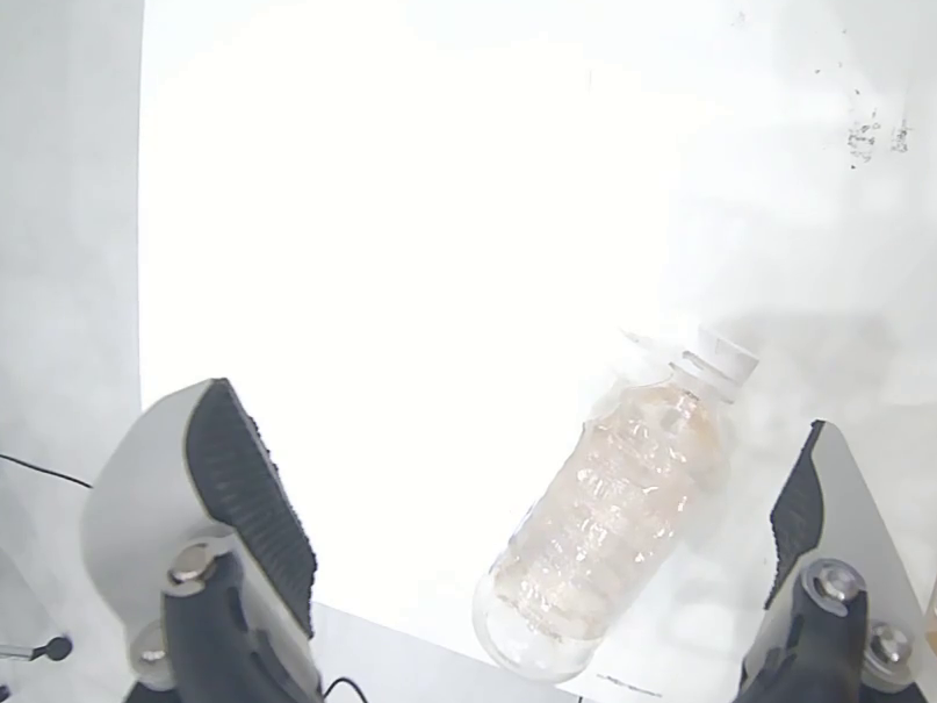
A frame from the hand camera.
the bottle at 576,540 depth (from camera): 285 millimetres.
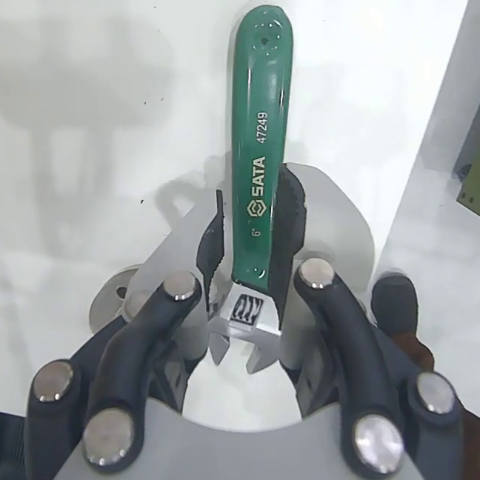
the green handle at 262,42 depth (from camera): 117 millimetres.
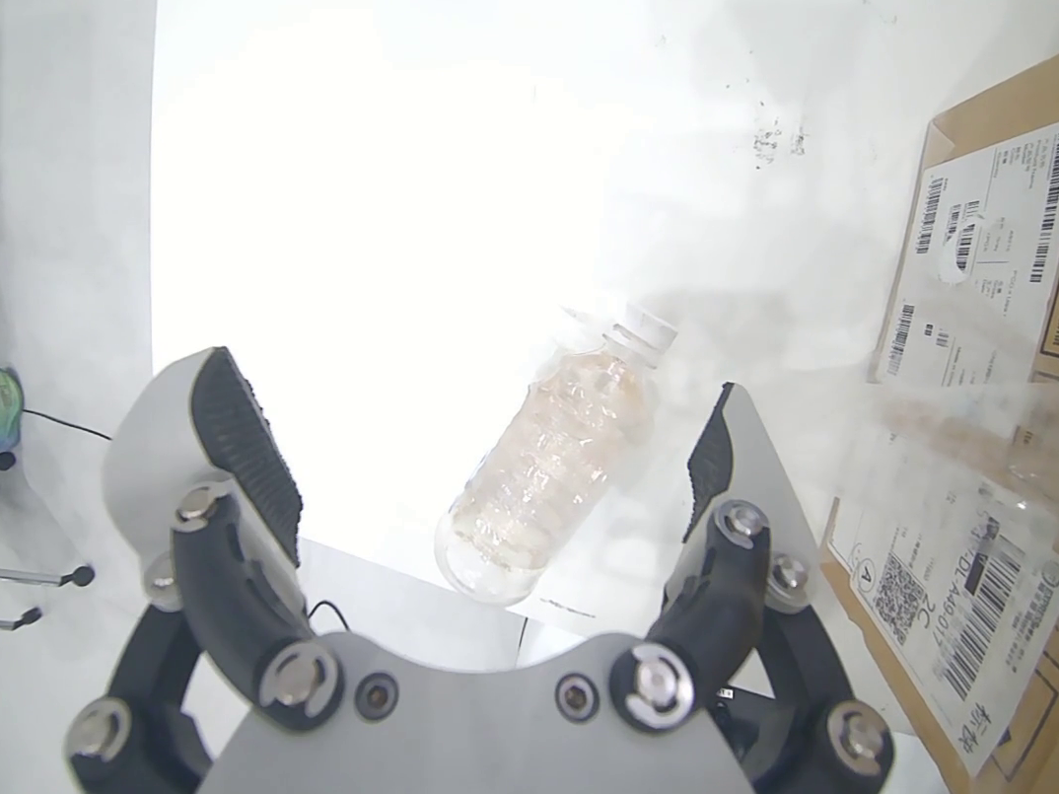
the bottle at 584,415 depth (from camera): 275 millimetres.
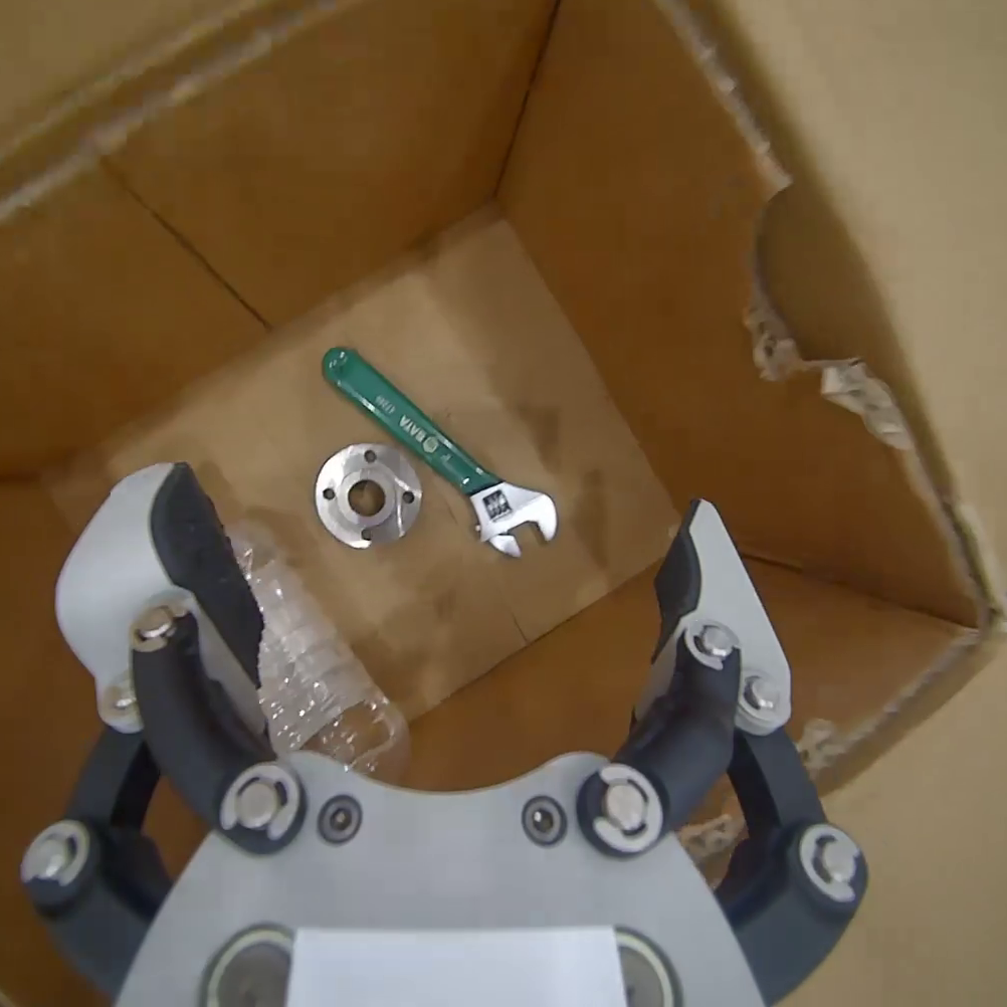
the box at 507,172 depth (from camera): 233 millimetres.
